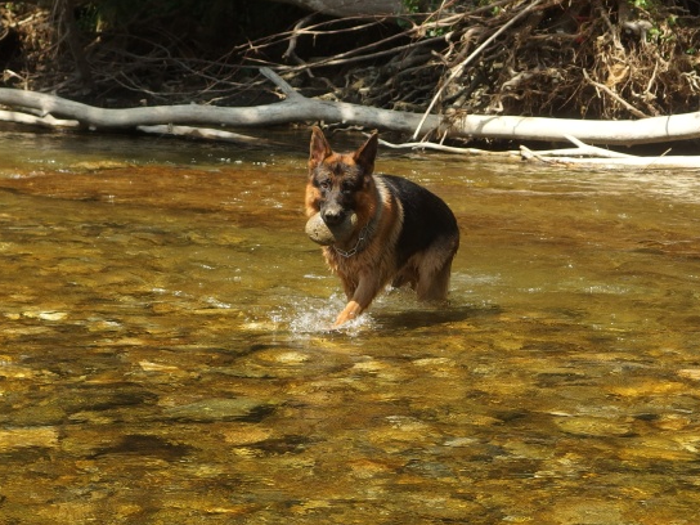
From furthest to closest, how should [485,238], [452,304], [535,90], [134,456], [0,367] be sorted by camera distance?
[535,90] > [485,238] > [452,304] > [0,367] > [134,456]

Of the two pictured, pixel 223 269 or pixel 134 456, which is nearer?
pixel 134 456

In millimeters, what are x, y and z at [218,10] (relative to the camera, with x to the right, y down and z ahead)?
(-1993, -3802, 19862)

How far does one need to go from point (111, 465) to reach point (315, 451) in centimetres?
74

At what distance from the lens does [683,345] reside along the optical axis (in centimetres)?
654

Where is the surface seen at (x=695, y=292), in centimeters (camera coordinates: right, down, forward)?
(207, 18, 793)

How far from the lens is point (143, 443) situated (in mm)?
4807

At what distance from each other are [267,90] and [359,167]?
10.2 m

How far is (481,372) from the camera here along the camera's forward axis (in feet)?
19.7

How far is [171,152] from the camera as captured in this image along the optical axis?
1515cm

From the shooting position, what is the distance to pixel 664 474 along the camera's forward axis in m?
4.58

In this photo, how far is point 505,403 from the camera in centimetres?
546

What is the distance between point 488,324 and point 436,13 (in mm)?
8461

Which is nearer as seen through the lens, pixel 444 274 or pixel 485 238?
pixel 444 274

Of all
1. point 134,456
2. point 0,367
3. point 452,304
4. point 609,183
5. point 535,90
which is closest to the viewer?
point 134,456

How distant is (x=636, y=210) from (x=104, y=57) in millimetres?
11395

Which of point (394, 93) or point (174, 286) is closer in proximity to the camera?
point (174, 286)

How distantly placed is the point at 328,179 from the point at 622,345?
1.83 metres

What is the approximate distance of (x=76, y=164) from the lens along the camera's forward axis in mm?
13778

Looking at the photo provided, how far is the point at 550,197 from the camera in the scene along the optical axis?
11.9 m

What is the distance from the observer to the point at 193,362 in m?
6.05

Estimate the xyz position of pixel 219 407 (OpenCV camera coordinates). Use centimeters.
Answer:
(-53, 58, 531)

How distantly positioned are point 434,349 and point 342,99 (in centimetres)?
1126
